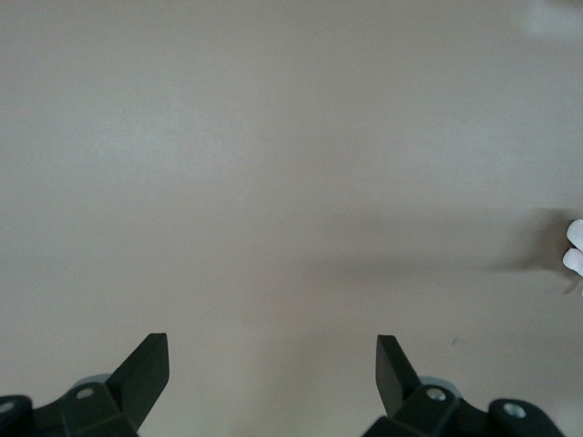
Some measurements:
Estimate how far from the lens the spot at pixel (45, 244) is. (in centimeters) Roughly 62.1 cm from the viewpoint.
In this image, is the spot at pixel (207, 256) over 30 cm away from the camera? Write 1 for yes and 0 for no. 1
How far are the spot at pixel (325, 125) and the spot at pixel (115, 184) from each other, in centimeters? approx 38.3 cm
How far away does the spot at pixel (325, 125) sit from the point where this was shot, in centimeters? It's 62.0 cm away.
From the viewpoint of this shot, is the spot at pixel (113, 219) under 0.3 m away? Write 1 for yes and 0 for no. 0
